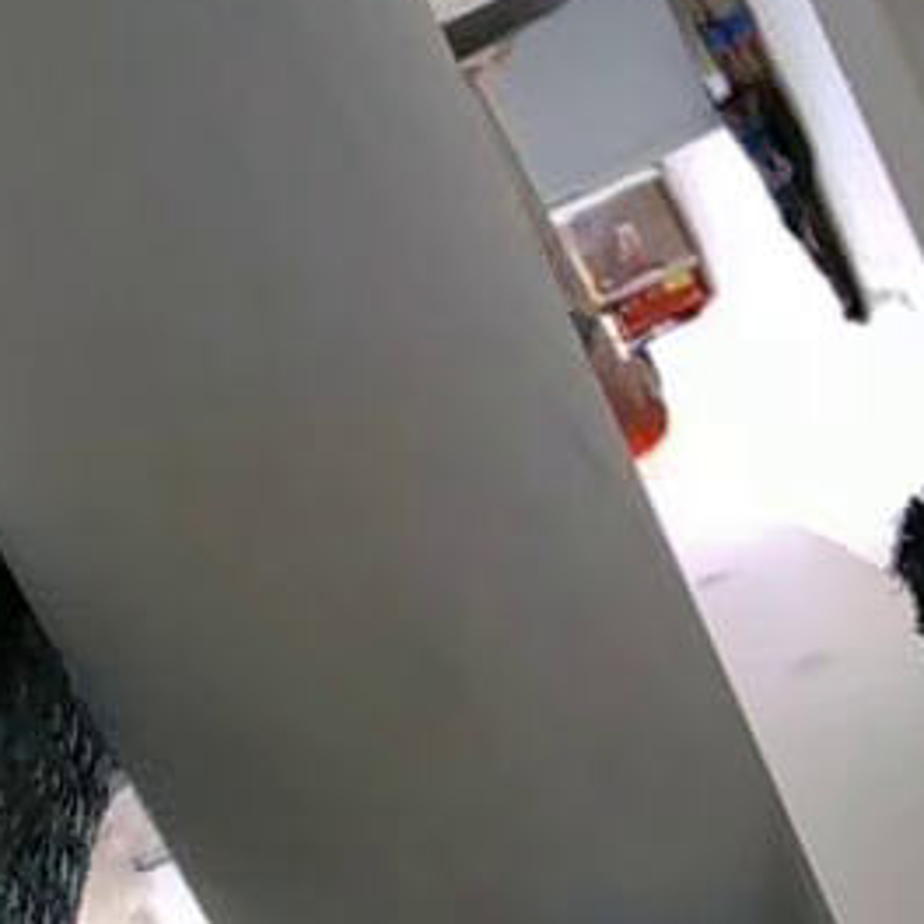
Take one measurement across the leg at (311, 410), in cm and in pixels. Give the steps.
Real size ≈ 3.3 cm
Edge pixels: (20, 571), (547, 280)
Apparent size = √((547 − 20)² + (571 − 280)²) = 602 px
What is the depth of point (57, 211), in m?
0.07
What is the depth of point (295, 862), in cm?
7.6
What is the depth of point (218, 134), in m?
0.07
